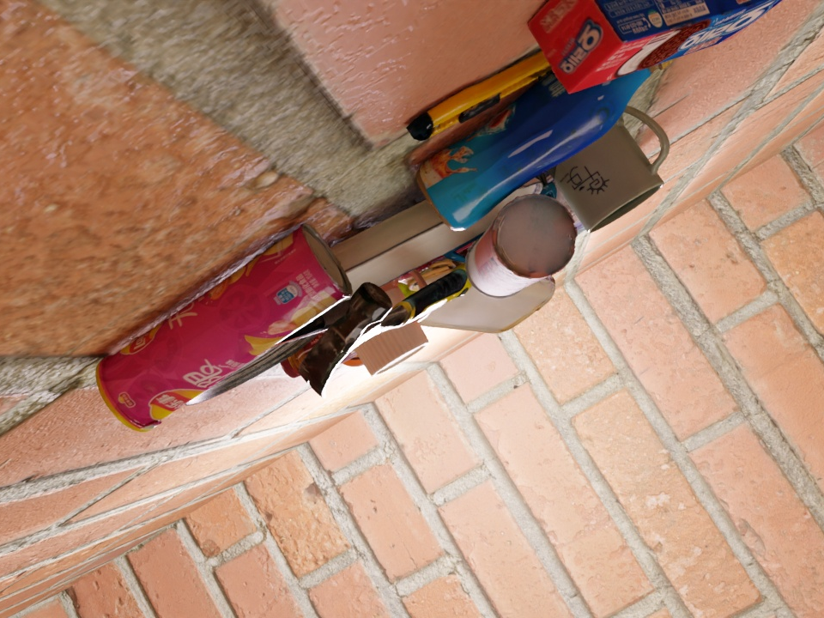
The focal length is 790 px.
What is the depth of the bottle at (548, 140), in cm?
62.2
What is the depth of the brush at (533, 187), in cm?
86.1
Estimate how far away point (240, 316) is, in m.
0.603
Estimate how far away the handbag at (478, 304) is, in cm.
97.1
